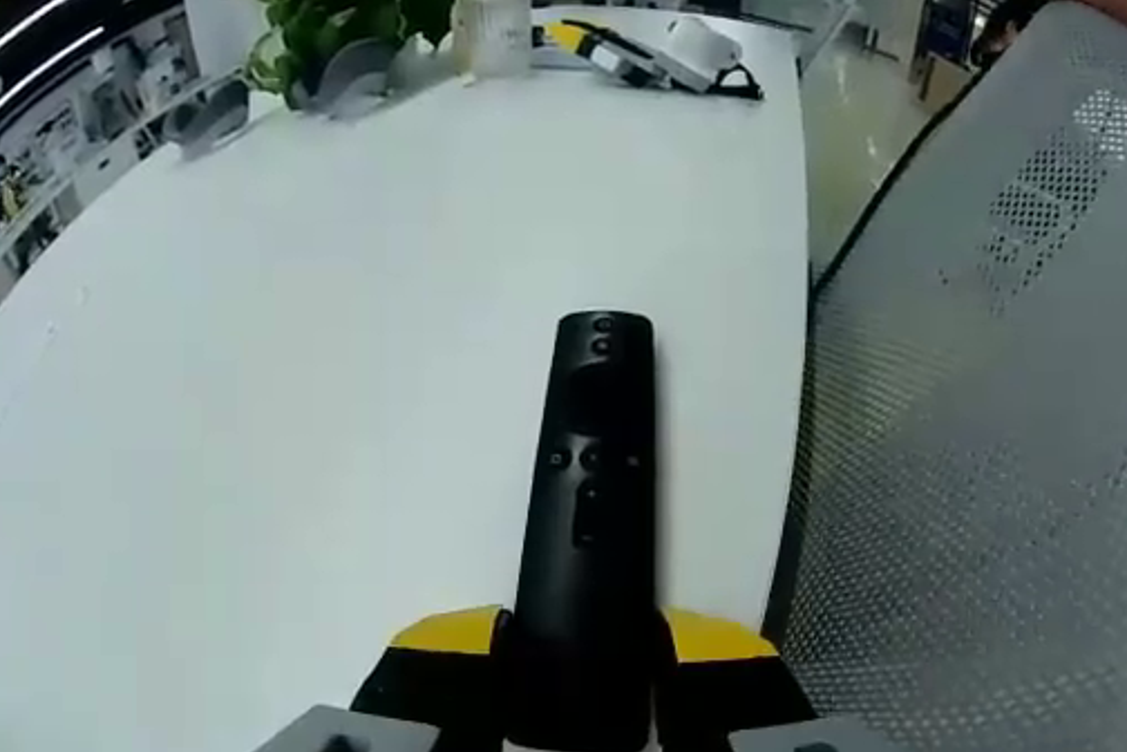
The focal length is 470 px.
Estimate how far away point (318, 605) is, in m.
0.122
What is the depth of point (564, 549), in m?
0.110
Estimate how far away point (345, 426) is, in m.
0.167
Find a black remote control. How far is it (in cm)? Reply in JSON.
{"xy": [578, 636], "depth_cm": 9.7}
